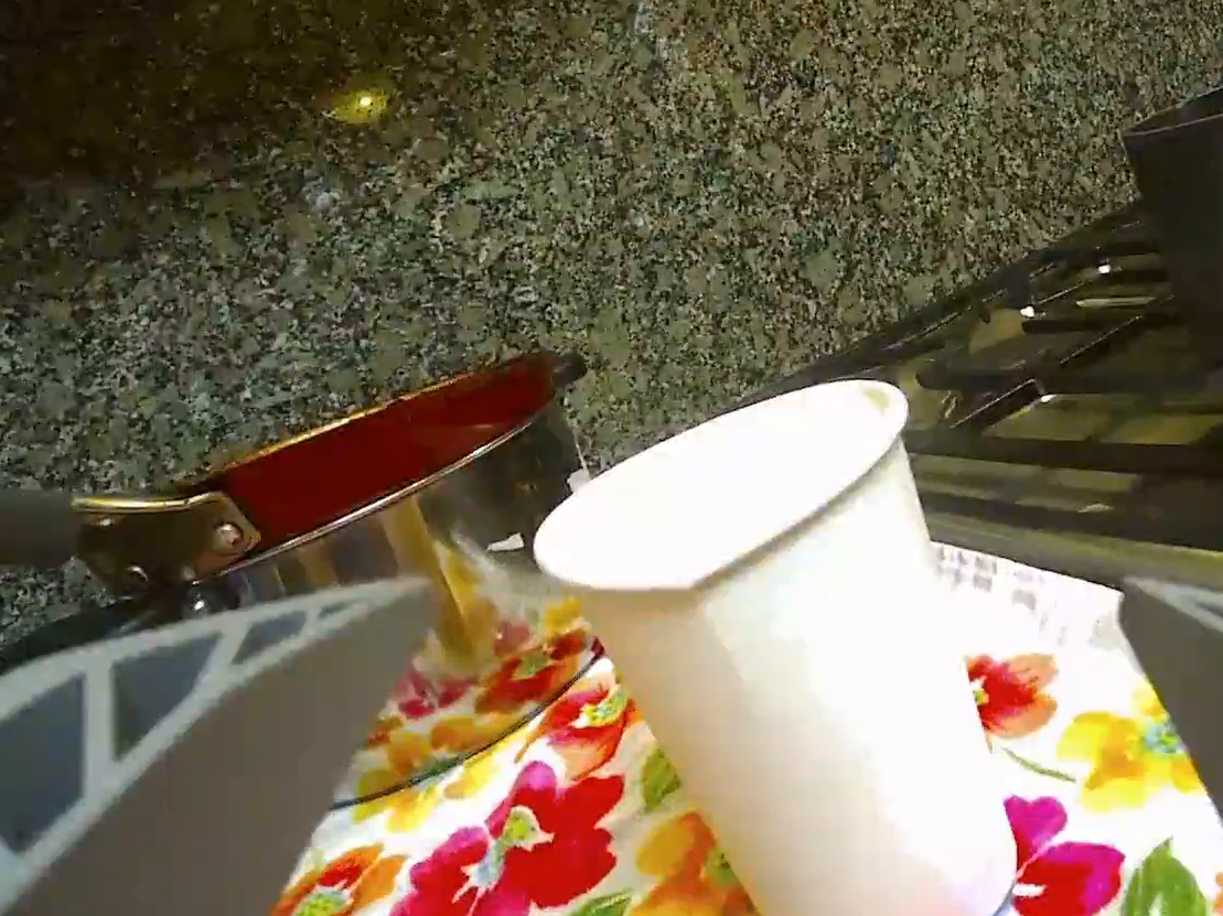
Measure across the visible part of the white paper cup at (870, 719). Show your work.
True size ≈ 12.6 cm
Opposite edges: (690, 431), (992, 914)
Size in the image = √((992 − 690)² + (914 − 431)²) = 570 px
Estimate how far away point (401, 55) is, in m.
0.661
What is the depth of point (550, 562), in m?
0.204
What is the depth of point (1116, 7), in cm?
95.1
